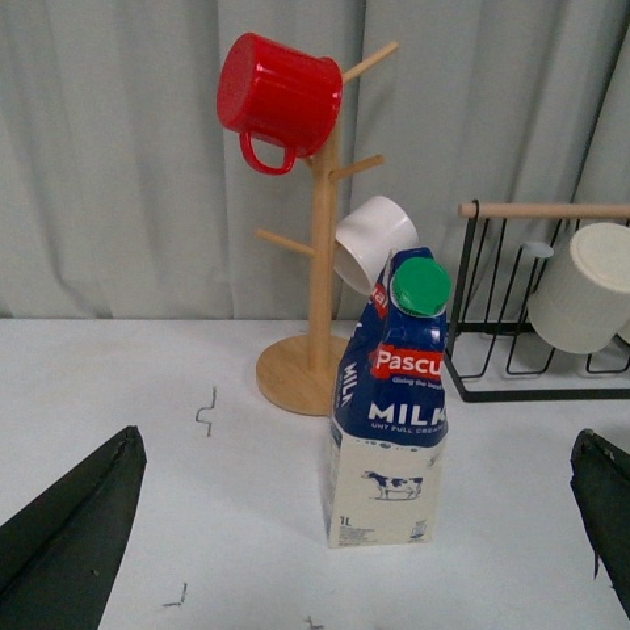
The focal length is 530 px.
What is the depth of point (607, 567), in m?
0.09
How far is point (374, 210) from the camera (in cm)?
47.5
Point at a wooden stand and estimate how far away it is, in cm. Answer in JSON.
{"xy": [295, 368], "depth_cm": 53.2}
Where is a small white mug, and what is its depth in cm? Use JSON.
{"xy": [599, 278], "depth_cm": 41.6}
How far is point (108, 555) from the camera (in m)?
0.09
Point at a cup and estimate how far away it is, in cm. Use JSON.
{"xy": [278, 97], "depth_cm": 35.2}
